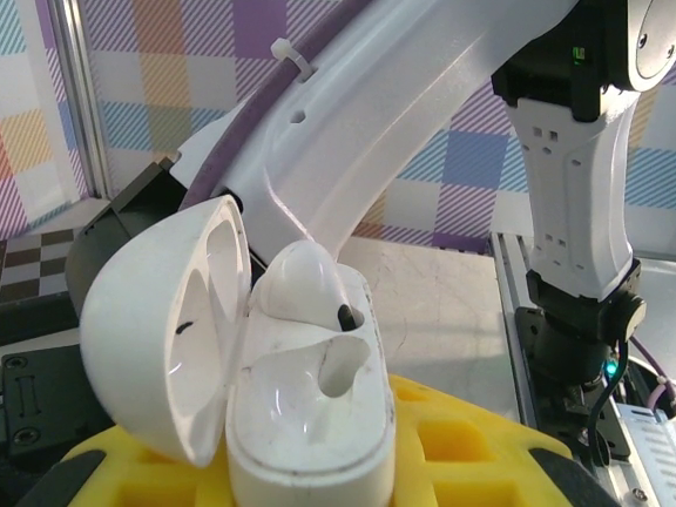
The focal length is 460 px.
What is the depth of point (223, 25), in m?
0.728
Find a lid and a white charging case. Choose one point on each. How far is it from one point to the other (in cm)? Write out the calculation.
Lid: pixel (168, 298), depth ≈ 5.5 cm
White charging case: pixel (186, 363), depth ≈ 6.0 cm
Difference in the image plane ≈ 0.9 cm
Depth difference = 6.0 − 5.5 = 0.5 cm
Total distance = √(difference in the image plane² + depth difference²) = √(0.9² + 0.5²) = 1.0 cm
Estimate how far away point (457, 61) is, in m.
0.171
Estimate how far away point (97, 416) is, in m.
0.153
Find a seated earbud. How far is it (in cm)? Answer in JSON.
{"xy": [301, 286], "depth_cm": 7.5}
